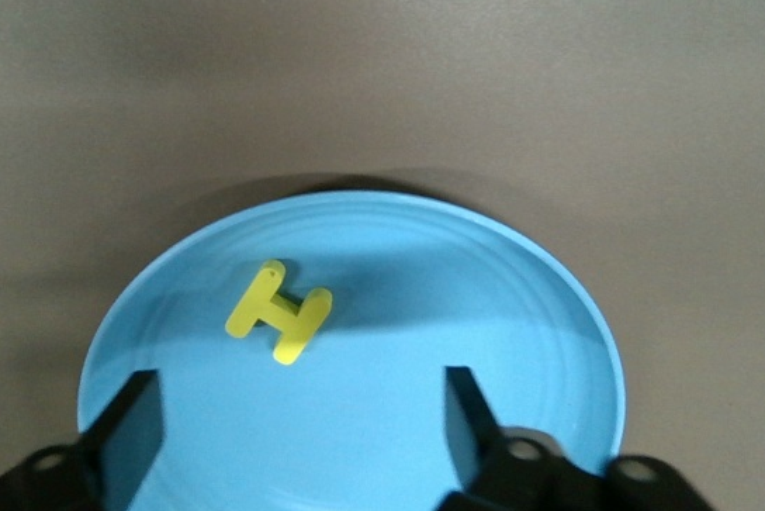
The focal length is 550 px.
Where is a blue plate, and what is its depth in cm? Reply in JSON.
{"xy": [333, 432], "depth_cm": 22.1}
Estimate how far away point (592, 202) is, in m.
0.195
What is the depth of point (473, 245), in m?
0.188
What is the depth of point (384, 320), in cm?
20.4
